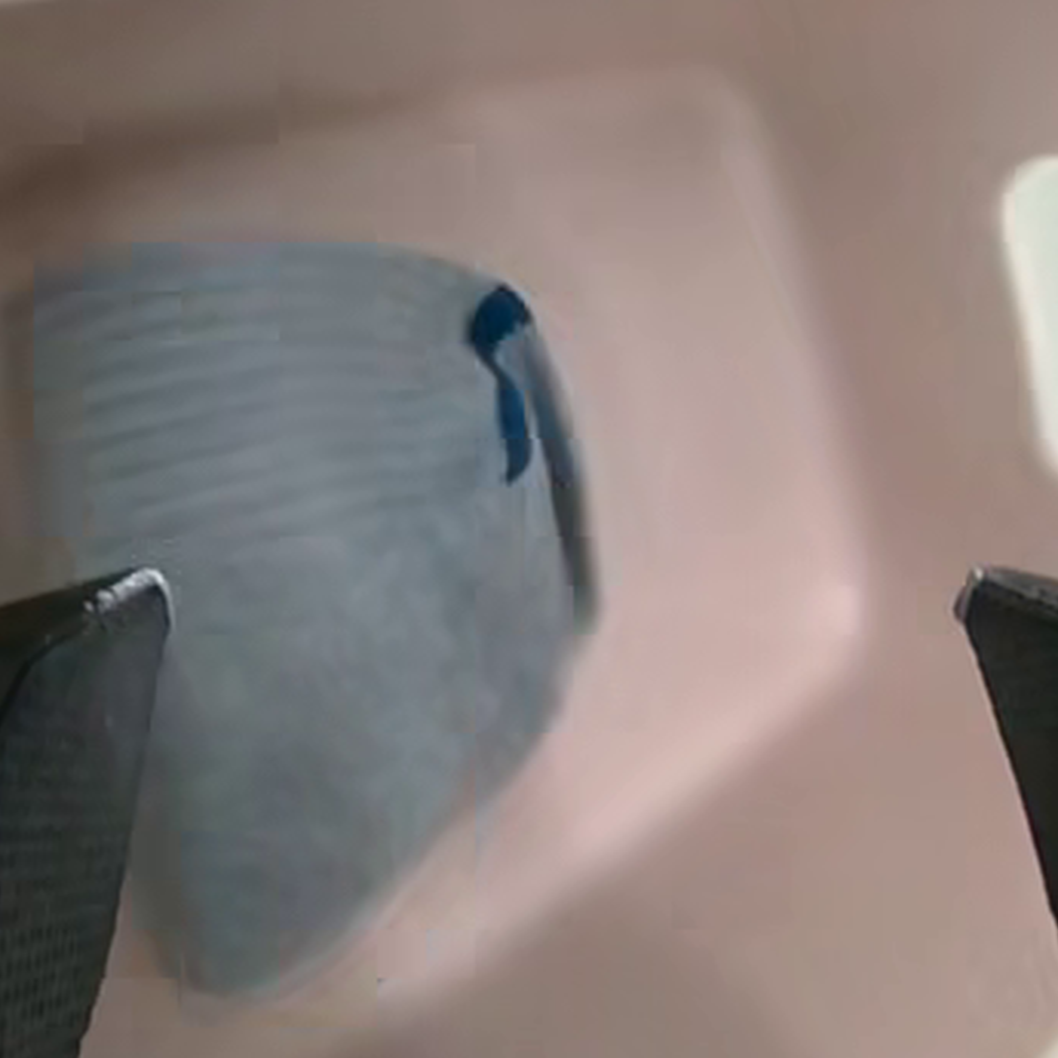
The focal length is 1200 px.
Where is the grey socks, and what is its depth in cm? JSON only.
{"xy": [314, 578], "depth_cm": 17.9}
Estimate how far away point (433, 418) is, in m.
0.20
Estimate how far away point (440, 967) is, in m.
0.20
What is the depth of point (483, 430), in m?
0.20
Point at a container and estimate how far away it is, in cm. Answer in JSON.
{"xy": [817, 332], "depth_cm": 26.9}
